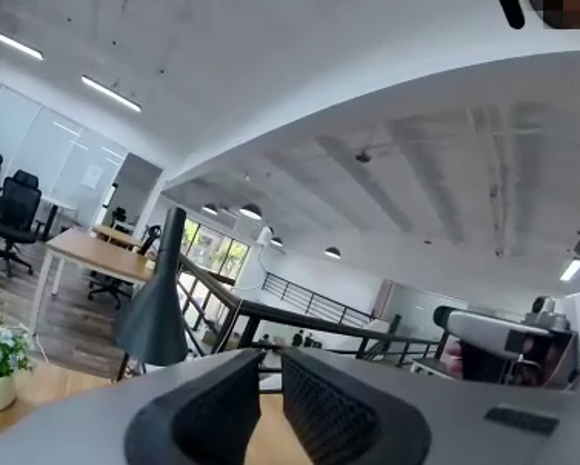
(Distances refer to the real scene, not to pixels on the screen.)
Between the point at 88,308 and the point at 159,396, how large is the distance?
9.795 feet

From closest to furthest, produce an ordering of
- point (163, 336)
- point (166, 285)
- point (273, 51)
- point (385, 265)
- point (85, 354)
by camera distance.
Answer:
1. point (163, 336)
2. point (166, 285)
3. point (85, 354)
4. point (273, 51)
5. point (385, 265)

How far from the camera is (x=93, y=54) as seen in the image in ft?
9.465

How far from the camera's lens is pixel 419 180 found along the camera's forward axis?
360.3 centimetres

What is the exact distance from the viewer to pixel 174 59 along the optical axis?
292.7 cm

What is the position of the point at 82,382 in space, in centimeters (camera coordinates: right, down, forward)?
(-52.8, 39.5, 40.1)

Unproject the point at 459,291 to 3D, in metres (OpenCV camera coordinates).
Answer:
(4.107, 1.414, 4.944)

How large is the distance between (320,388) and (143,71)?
5214 millimetres

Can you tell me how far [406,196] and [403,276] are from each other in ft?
8.220

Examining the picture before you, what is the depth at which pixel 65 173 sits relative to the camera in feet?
10.880

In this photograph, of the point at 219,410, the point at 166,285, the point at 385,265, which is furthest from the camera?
the point at 385,265

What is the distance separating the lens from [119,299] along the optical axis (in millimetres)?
2490

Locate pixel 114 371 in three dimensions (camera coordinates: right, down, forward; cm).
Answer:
(-133.0, 108.9, 134.1)

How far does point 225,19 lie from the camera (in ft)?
6.927

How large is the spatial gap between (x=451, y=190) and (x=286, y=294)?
5.485m

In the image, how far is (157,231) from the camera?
269.7 centimetres

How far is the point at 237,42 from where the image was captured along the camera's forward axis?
2416 millimetres

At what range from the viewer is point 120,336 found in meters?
0.301

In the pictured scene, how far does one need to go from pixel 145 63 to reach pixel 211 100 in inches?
55.31

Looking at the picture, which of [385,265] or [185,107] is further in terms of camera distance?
[385,265]

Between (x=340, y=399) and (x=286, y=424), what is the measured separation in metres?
0.853

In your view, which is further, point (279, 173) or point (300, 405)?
point (279, 173)

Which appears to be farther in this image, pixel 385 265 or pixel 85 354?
pixel 385 265
